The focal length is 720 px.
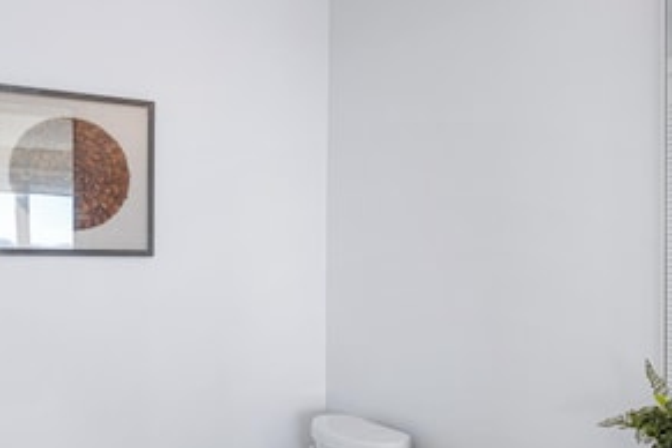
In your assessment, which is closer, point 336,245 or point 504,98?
point 504,98

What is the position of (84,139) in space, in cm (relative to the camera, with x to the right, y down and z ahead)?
(-78, -25, 230)

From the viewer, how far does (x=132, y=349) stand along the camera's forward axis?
2324 millimetres

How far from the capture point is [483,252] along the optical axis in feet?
6.25

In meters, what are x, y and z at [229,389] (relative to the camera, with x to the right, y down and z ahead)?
(-0.36, 0.57, 2.46)

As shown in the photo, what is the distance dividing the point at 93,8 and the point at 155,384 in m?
1.21

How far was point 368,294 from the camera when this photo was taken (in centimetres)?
240

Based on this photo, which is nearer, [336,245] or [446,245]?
[446,245]

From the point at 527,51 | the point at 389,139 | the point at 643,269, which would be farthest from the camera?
the point at 389,139

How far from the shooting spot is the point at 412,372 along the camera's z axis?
7.10 ft

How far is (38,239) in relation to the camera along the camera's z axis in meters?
2.22

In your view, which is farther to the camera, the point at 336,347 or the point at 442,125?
the point at 336,347

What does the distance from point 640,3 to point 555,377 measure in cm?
84

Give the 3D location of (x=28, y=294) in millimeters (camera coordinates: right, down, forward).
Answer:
(-925, 219, 2204)

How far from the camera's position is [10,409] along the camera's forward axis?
2.15 m

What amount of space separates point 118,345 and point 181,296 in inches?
10.0

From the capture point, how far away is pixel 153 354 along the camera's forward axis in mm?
2356

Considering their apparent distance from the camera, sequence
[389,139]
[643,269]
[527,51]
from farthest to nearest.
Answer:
1. [389,139]
2. [527,51]
3. [643,269]

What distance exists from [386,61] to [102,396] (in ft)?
4.60

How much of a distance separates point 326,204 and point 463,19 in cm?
90

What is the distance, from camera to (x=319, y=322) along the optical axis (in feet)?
8.68

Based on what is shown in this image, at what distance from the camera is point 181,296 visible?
2419 millimetres

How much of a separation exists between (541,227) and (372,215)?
0.77 m
